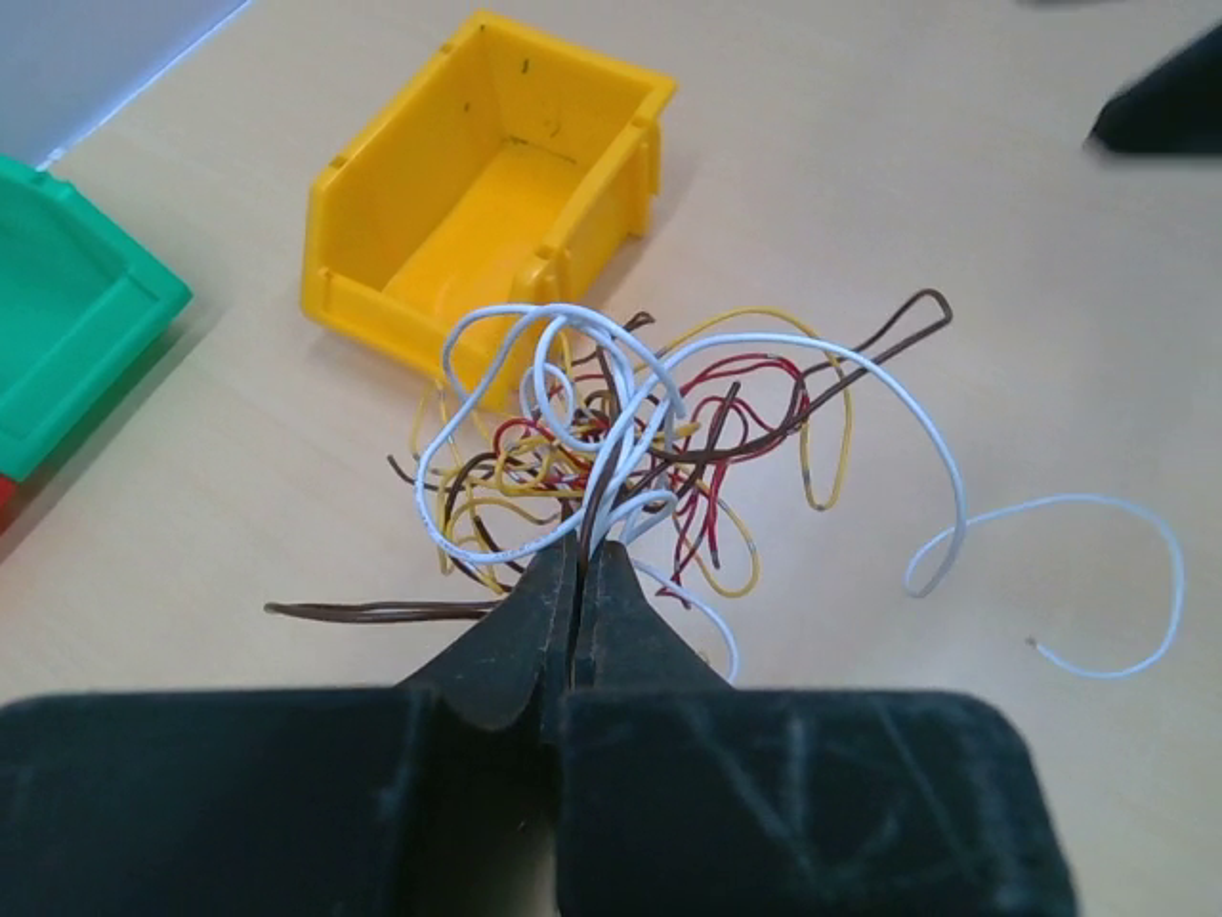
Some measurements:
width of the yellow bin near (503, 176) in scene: 127 millimeters.
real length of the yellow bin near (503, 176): 187 millimeters.
